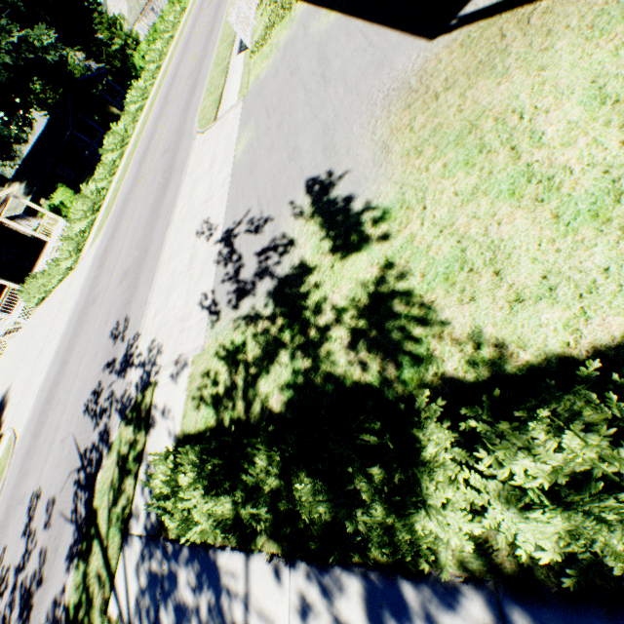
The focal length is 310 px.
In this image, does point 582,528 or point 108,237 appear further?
point 108,237

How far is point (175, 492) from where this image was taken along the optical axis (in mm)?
4441

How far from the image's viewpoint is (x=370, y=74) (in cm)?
676

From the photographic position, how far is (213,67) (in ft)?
54.6

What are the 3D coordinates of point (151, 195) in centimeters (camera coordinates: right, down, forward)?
(-765, -555, 1488)

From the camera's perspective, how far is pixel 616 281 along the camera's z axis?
2838 mm

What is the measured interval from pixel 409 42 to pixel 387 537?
27.5ft

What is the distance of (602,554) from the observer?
7.10 ft

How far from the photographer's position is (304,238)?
19.8ft

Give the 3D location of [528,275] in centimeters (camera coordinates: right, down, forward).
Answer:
(230, -39, 331)

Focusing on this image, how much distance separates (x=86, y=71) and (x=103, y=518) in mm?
66807

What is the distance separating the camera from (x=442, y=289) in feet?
12.7

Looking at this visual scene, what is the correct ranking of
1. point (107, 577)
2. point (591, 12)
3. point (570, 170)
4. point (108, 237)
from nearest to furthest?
point (570, 170) → point (591, 12) → point (107, 577) → point (108, 237)

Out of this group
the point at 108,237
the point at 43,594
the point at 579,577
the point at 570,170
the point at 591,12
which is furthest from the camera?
the point at 108,237

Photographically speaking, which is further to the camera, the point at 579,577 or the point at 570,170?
the point at 570,170

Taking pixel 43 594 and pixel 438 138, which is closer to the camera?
pixel 438 138

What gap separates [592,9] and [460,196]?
9.36 ft

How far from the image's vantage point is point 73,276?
64.8 feet

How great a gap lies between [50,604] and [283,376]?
25.1 ft

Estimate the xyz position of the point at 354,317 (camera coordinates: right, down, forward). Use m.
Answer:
(0.62, 0.08, 4.56)

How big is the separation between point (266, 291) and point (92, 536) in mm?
6396

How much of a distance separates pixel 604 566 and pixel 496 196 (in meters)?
3.65

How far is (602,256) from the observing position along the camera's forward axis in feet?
9.76
